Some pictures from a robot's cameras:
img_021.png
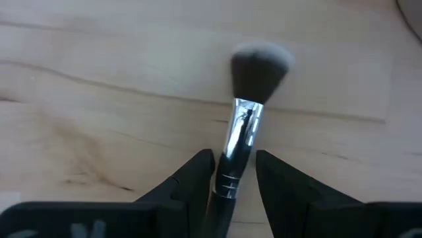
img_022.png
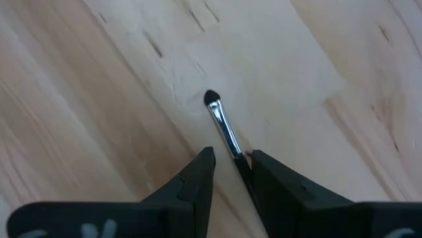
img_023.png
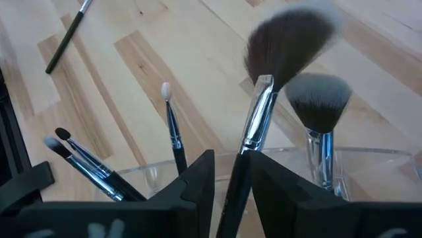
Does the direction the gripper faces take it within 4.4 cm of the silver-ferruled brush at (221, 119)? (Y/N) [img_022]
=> Y
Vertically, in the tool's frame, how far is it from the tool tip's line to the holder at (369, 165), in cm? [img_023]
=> 5.0 down
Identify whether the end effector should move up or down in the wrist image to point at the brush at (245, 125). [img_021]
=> up
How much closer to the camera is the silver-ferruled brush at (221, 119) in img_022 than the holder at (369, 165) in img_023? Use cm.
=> 8.9
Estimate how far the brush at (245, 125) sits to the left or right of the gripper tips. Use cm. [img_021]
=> 0.4 right
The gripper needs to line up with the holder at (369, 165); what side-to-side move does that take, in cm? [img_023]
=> 13.2 right
